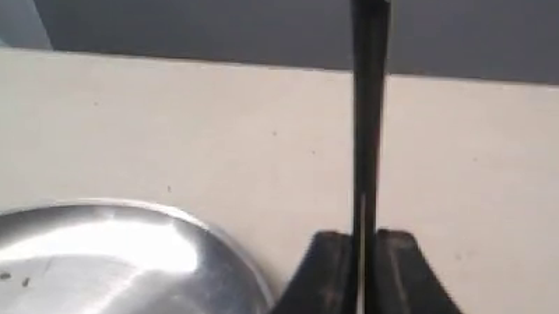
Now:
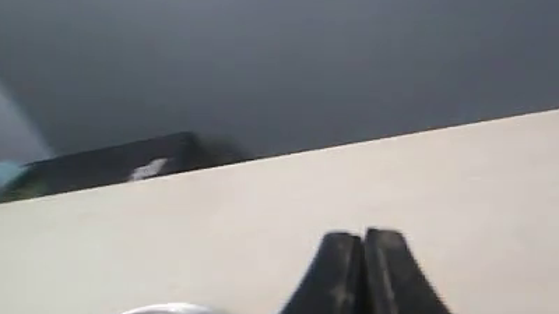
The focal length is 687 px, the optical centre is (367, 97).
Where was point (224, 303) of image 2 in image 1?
[236, 223]
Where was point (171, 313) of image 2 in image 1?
[156, 213]
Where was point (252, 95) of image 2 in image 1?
[310, 33]
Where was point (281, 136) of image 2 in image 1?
hidden
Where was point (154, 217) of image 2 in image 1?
[166, 101]
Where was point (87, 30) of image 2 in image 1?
out of view
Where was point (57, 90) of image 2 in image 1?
out of view
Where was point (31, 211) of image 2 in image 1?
[11, 64]
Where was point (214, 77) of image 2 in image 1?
out of view
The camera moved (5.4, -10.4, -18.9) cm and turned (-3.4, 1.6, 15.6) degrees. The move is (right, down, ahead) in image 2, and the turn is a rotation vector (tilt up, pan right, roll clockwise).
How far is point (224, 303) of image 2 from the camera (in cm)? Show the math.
Same point in image 1: (236, 223)
Lens distortion: small
Without the rotation = (236, 223) rotated by (3.4, -1.6, -15.6) degrees = (251, 215)
Disparity in y = 215 - 303 = -88 px
Pixels from centre = 215 - 97 = 118 px
Depth = (focal length * move down - pixels from centre * move ahead) / disparity = (687 * (-10.4) - 118 * (-18.9)) / (-88) = (-7144.8 - (-2230.2)) / (-88) = -4914.6 / (-88) = 55.8 cm
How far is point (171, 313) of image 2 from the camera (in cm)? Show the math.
Same point in image 1: (156, 213)
Lens distortion: small
Without the rotation = (156, 213) rotated by (3.4, -1.6, -15.6) degrees = (171, 227)
Disparity in y = 227 - 313 = -86 px
Pixels from centre = 227 - 97 = 130 px
Depth = (focal length * move down - pixels from centre * move ahead) / disparity = (687 * (-10.4) - 130 * (-18.9)) / (-86) = (-7144.8 - (-2457)) / (-86) = -4687.8 / (-86) = 54.5 cm
